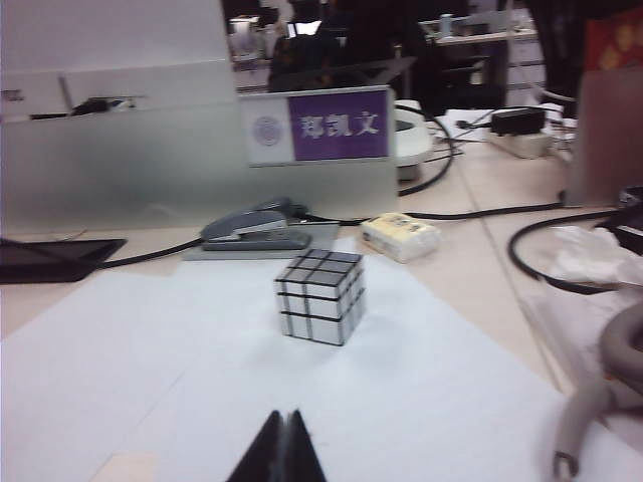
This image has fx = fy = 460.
Query: Depth of the tissue pack @ (401, 235) from the viewer? In cm, please. Answer in JSON.
Result: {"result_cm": 49.6}
Query: Could you estimate how far the grey stapler @ (256, 229) is from the camera? In cm, please. Answer in JSON.
Result: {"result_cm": 55.0}
Query: What's the straight distance from the tissue pack @ (401, 235) over to the surface at (383, 198)? In cm, please. Answer in JSON.
Result: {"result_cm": 12.1}
Query: Which of these is closer to the viewer: the surface at (490, 103) or the surface at (383, 198)? Answer in JSON.
Result: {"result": "surface at (383, 198)"}
Query: Tell me which of the surface at (385, 158) and the surface at (303, 63) is more distant from the lens. Answer in JSON.
Result: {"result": "surface at (303, 63)"}
